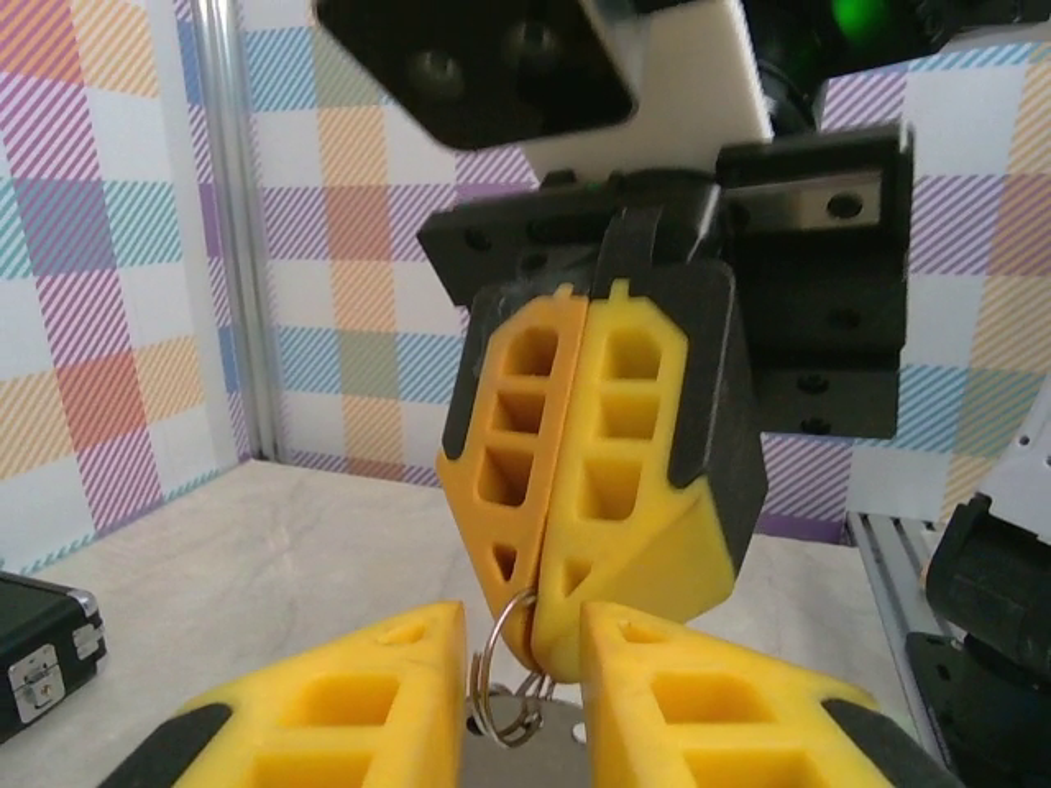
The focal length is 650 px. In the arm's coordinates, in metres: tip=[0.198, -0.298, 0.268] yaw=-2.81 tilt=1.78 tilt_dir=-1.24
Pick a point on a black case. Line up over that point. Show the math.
Black case: pixel (53, 644)
Going straight down, the gripper lands: below the picture
Offset right in the picture ≈ -0.300 m
Offset up in the picture ≈ 0.271 m
Picture right, in the arm's axes = (cos(yaw), sin(yaw)) = (cos(-2.81), sin(-2.81)) = (-0.946, -0.326)
Picture up, in the arm's axes = (-sin(yaw), cos(yaw)) = (0.326, -0.946)
Move = offset right × picture right + offset up × picture up = -0.300 × (-0.946, -0.326) + 0.271 × (0.326, -0.946) = (0.372, -0.159) m
New position = tip + move = (0.198, -0.298) + (0.372, -0.159) = (0.570, -0.457) m
Distance to move = √(0.372² + (-0.159)²) = 0.405 m
Lined up before moving (within 0.02 m)? 0.405 ≥ 0.02, so no
